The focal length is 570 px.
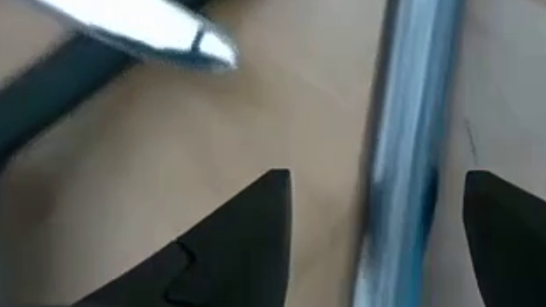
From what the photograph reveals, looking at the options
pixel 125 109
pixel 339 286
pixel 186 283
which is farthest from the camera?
pixel 125 109

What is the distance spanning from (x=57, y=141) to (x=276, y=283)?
3.33 inches

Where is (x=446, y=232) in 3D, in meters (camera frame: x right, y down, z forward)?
(0.037, 0.017, 0.119)

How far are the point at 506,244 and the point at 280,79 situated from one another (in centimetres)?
6.8

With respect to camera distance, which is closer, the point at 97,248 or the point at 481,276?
the point at 481,276

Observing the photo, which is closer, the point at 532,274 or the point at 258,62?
the point at 532,274

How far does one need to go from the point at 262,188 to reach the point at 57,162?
0.246 ft

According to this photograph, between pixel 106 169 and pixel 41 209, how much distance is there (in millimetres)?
20

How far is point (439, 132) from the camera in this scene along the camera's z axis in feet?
0.36

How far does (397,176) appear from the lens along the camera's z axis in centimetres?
11.1

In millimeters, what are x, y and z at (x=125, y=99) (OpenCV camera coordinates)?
(-37, -14, 147)

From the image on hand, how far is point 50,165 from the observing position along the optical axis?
0.15 meters

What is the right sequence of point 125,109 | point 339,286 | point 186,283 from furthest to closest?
point 125,109
point 339,286
point 186,283

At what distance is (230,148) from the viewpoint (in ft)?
0.45

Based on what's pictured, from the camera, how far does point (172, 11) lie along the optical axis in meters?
0.13

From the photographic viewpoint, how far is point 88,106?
0.15 metres

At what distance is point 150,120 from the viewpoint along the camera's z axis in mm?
144

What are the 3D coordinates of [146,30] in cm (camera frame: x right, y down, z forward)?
(-2.9, -2.8, 13.1)

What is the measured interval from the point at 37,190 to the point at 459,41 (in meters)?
0.11

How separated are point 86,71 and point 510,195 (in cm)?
9.8

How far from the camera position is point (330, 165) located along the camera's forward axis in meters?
0.13

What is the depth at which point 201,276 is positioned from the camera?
0.224ft

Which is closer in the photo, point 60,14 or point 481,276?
point 481,276
